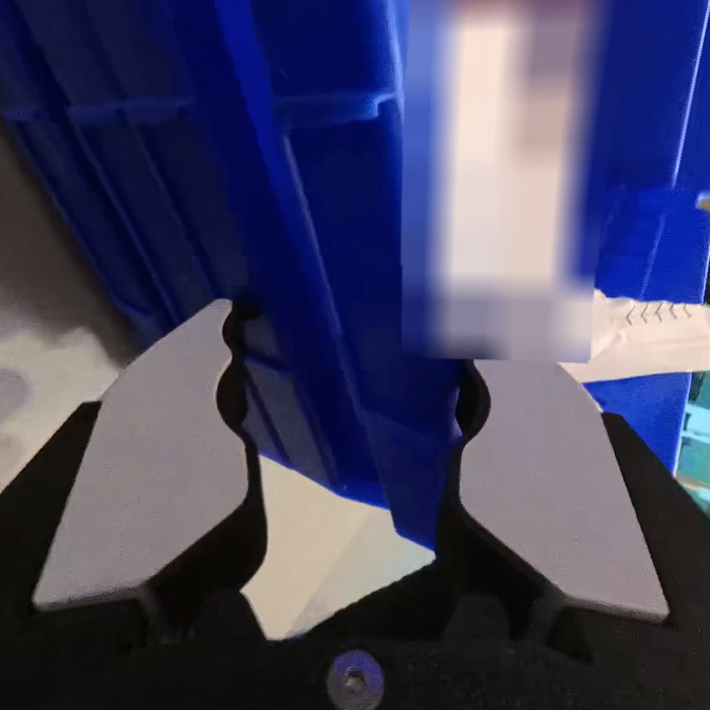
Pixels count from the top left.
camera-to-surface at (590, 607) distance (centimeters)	6
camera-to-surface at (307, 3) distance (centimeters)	8
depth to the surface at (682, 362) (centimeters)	17
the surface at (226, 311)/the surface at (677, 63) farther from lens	surface at (677, 63)
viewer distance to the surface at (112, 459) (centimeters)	8
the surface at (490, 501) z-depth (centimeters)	7
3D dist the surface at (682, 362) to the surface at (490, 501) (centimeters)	13
